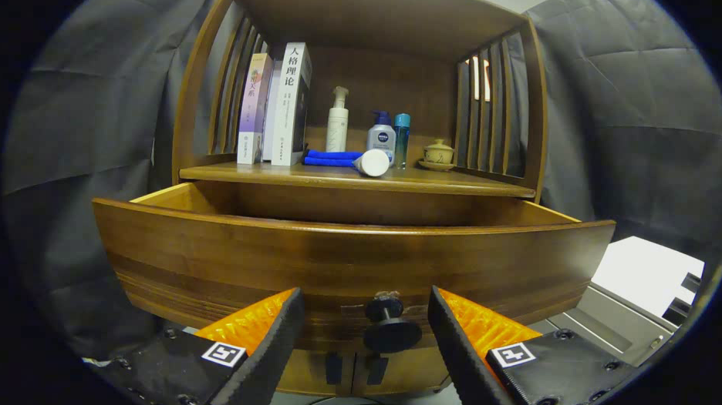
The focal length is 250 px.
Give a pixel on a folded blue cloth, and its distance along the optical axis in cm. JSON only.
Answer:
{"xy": [330, 155], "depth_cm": 47.6}

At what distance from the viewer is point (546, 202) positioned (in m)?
0.917

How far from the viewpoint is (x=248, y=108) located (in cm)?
39.2

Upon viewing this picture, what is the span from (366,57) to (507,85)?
1.282 ft

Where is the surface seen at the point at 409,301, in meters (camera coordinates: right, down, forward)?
(0.032, 0.076, 0.155)

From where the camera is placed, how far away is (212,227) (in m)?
0.135

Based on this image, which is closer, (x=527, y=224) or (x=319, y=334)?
(x=319, y=334)

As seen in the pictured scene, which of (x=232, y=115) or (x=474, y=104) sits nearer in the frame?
(x=232, y=115)

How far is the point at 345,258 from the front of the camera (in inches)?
5.64

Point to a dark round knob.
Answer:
[388,322]

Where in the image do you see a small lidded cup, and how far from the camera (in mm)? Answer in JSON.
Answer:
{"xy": [438, 154], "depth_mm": 558}

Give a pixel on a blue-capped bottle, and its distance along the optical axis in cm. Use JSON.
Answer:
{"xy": [381, 135], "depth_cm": 52.5}

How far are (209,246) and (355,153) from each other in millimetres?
397

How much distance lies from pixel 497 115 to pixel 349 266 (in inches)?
19.57

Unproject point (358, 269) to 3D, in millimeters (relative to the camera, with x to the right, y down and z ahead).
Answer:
(-2, 46, 146)

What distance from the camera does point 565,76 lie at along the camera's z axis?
83.3 cm

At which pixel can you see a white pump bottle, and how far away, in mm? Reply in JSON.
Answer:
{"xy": [338, 120], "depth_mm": 515}

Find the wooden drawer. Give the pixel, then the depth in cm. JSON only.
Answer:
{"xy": [351, 257], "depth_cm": 14.3}

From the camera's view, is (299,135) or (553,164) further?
(553,164)

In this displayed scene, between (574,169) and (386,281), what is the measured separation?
1268mm

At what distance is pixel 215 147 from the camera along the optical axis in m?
0.387

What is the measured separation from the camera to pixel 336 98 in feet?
1.692

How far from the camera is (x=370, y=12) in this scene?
0.378 m
